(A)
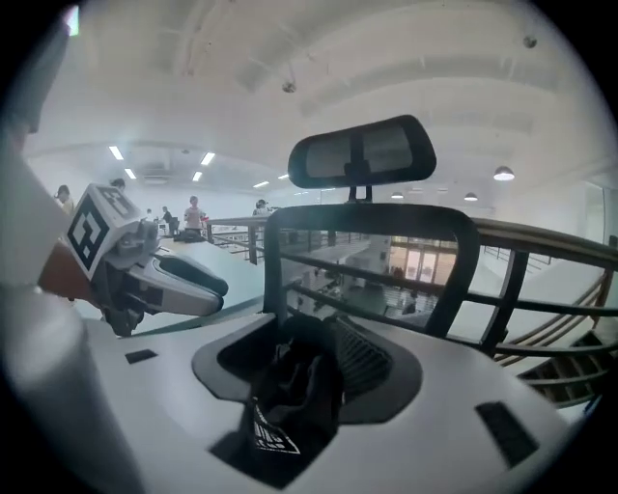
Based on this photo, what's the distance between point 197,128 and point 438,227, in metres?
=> 3.168 m
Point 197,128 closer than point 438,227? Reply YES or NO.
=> NO
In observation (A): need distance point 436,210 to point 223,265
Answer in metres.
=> 0.904 m
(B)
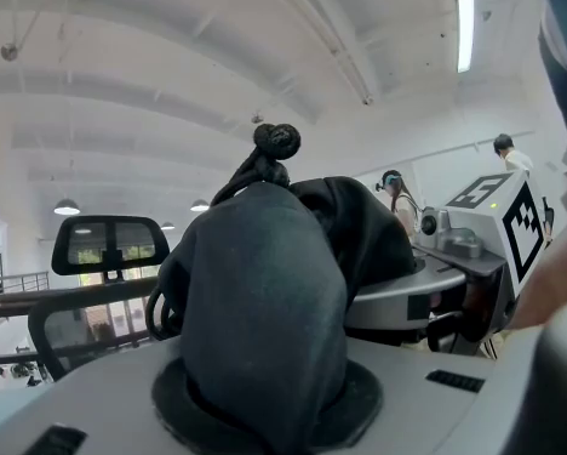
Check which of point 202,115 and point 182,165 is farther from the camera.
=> point 182,165
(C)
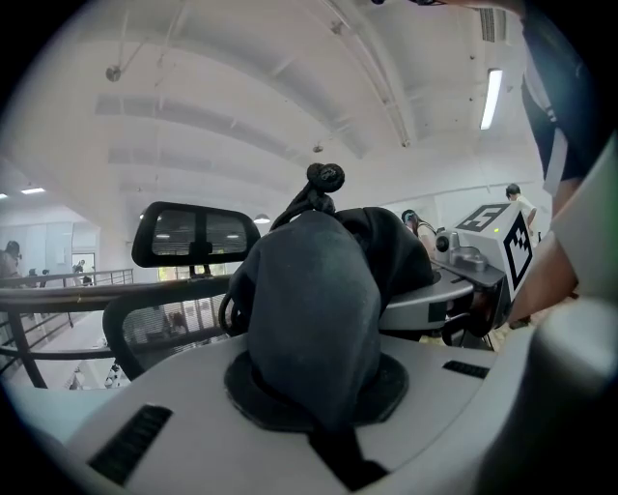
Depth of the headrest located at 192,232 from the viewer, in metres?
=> 0.344 m
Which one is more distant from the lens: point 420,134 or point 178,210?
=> point 420,134
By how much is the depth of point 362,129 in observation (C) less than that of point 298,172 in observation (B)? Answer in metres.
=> 1.618 m
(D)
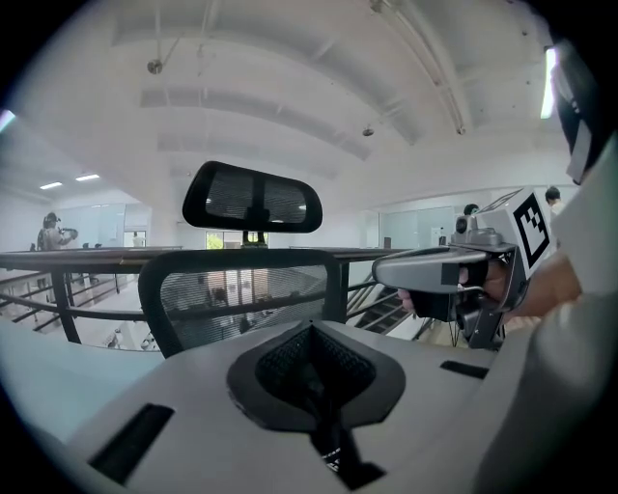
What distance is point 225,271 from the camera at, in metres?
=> 0.314 m
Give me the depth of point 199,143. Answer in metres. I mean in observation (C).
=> 2.307 m
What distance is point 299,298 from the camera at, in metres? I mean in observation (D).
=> 0.427 m
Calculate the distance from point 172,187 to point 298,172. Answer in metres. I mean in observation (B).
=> 3.528 m
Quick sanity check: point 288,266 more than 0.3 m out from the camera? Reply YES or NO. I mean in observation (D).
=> YES
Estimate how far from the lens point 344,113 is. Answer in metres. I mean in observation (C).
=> 2.090 m
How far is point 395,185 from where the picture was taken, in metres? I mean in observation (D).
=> 3.243 m
